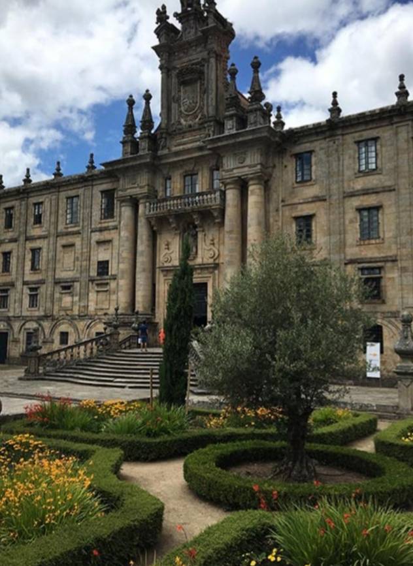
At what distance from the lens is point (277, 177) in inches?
1120

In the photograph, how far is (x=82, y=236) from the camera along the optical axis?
35.8m

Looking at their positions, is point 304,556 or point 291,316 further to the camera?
point 291,316

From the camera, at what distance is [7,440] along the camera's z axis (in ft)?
32.6

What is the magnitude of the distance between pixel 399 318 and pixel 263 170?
1065 centimetres

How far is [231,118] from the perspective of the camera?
94.4 feet

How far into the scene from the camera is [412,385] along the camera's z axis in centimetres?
1526

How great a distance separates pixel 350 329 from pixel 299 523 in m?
3.93

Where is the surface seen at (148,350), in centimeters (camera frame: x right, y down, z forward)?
(-325, 382, 2819)

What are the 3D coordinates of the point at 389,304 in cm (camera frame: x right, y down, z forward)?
(894, 106, 2458)

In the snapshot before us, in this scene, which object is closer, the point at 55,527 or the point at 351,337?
the point at 55,527

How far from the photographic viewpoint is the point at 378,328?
2466 cm

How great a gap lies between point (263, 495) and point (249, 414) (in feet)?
18.1

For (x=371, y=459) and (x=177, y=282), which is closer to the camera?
(x=371, y=459)

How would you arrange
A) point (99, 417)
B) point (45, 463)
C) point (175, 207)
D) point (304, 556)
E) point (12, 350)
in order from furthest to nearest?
point (12, 350)
point (175, 207)
point (99, 417)
point (45, 463)
point (304, 556)

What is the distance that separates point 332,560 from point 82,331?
3072cm

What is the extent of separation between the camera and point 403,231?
24.6m

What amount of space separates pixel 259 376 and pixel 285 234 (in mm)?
3563

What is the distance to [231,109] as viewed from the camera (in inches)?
1136

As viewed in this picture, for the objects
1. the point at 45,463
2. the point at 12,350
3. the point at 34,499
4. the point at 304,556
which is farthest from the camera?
the point at 12,350

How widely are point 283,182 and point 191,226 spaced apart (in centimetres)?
644

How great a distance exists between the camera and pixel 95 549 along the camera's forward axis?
5391 millimetres

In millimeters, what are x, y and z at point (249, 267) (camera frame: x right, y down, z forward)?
(830, -287, 9594)
